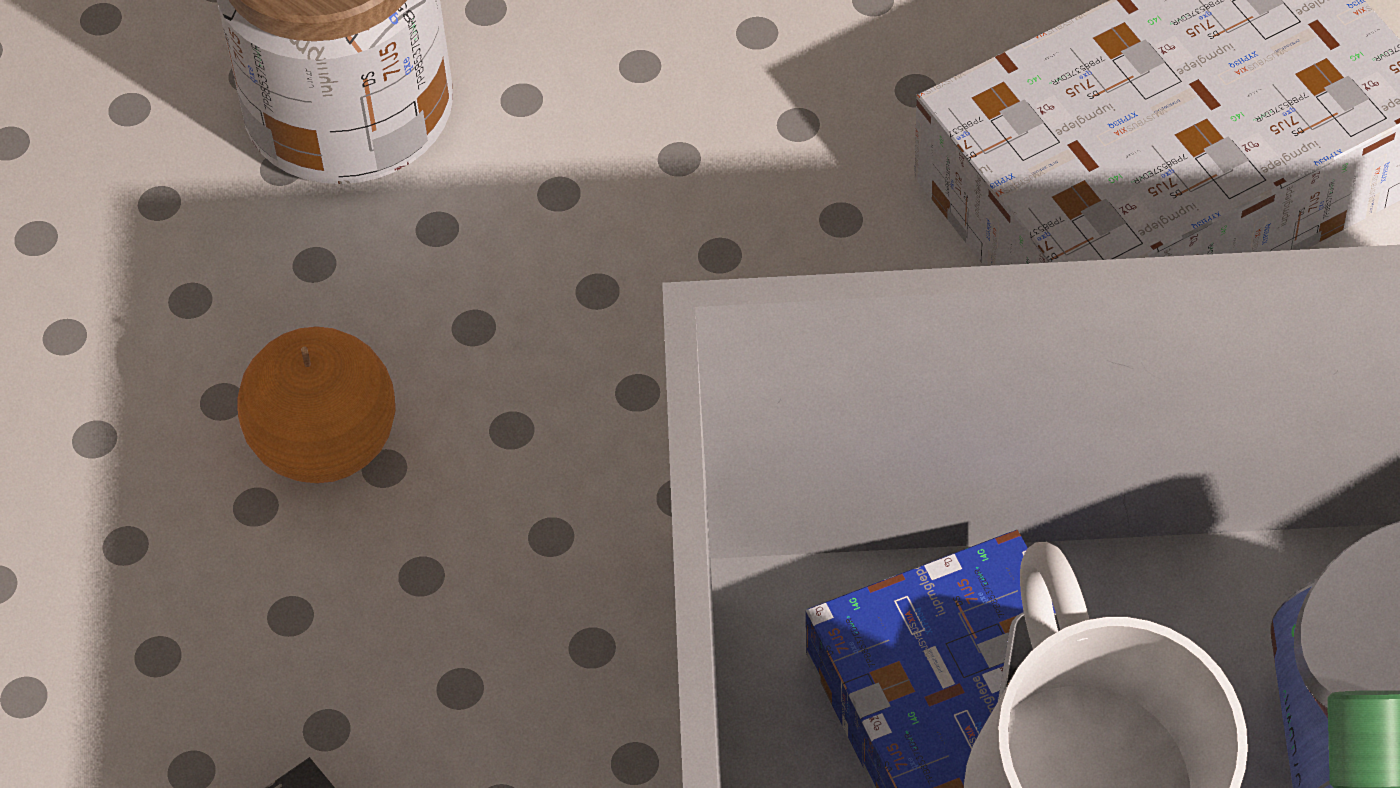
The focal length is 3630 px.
distance from the mug near 1106,701 to the spot at 788,569 is roughly 0.2 meters
The mug near 1106,701 and the spot at 236,38 differ in depth, and the closer of them is the mug near 1106,701.
The camera sees the spot at 1362,120 at a depth of 1.4 meters.
